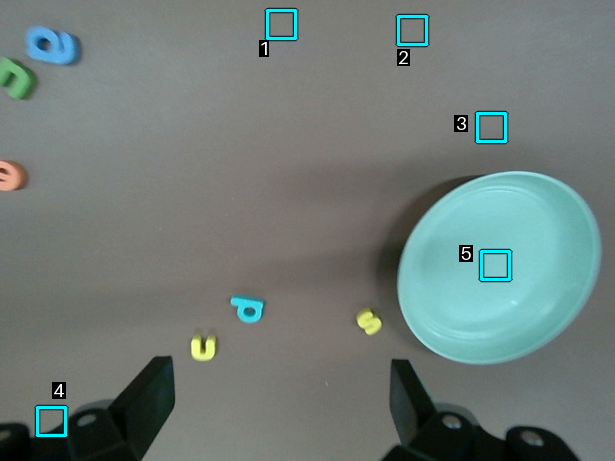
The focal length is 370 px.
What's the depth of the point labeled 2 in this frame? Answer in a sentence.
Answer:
The point labeled 2 appears at a camera distance of 30.8 centimetres.
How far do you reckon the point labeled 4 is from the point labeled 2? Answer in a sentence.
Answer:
The point labeled 4 and the point labeled 2 are 51.7 centimetres apart.
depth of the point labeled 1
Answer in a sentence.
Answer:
The distance from the camera to the point labeled 1 is 30.0 centimetres.
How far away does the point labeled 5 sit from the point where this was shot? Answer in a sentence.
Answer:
The z-distance from the camera to the point labeled 5 is 36.4 centimetres.
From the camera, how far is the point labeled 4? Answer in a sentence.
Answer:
From where the picture was taken, the point labeled 4 is about 38.5 centimetres away.
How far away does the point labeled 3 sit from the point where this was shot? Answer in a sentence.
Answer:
The point labeled 3 is at a depth of 33.4 centimetres.
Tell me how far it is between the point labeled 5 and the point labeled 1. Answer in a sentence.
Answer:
Between the point labeled 5 and the point labeled 1, the distance is 29.6 centimetres.
